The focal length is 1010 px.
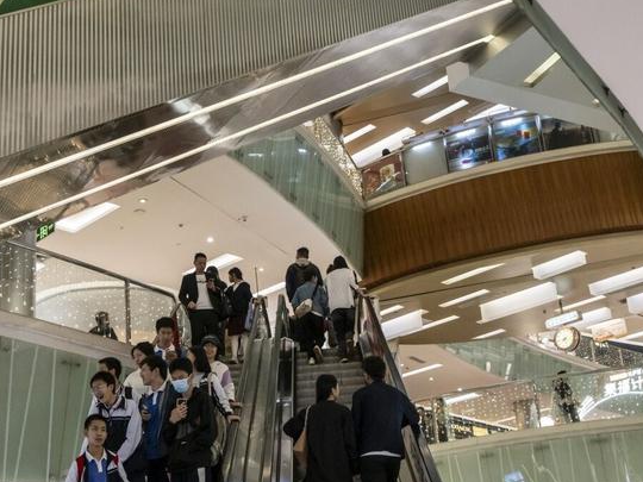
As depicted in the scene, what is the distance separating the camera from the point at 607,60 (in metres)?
4.19

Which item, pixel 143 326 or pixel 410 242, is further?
pixel 410 242

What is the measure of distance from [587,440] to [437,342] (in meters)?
7.08

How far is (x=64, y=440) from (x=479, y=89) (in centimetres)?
573

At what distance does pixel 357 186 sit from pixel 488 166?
2568 mm

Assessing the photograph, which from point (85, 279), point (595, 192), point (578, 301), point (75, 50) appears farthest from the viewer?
point (578, 301)

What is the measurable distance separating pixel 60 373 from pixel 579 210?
408 inches

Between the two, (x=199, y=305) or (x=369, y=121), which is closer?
(x=199, y=305)

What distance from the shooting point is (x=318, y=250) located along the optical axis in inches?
704

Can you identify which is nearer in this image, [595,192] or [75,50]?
[75,50]

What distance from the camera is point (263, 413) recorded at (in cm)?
817

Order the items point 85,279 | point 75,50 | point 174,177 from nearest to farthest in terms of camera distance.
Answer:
point 75,50 → point 85,279 → point 174,177

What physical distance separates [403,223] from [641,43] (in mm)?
15436

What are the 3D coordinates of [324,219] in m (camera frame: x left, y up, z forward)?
(-0.03, 0.37, 17.62)

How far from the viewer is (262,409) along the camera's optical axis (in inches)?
327

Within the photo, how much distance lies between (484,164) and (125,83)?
1136 cm

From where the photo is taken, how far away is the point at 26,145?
7648 mm

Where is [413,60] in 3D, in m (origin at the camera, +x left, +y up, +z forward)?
(-0.96, 1.90, 10.85)

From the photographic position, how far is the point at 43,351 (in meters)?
10.9

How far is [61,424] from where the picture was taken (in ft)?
35.4

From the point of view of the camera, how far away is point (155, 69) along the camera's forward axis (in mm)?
8707

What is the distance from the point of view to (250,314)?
1278cm

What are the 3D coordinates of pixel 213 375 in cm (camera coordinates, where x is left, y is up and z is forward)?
(88, -110, 813)
